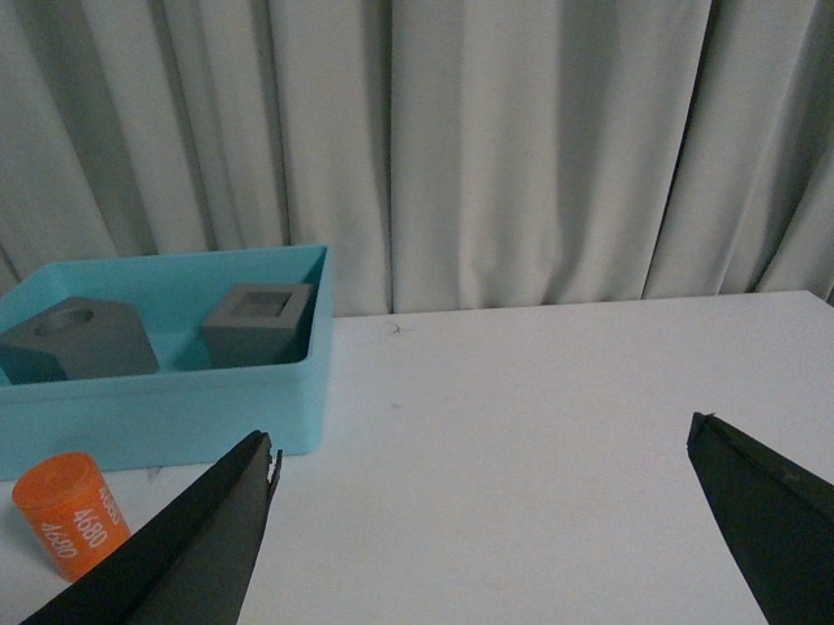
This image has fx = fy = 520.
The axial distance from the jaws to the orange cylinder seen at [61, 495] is 0.145 m.
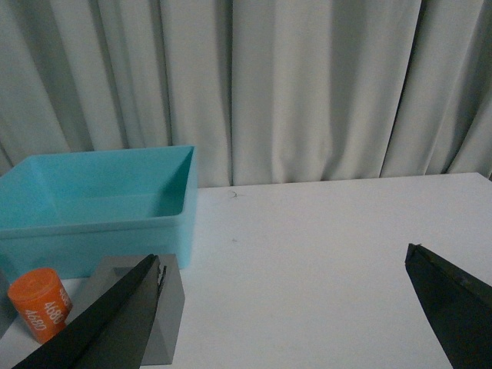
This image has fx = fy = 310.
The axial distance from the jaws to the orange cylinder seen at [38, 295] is 0.143 m.
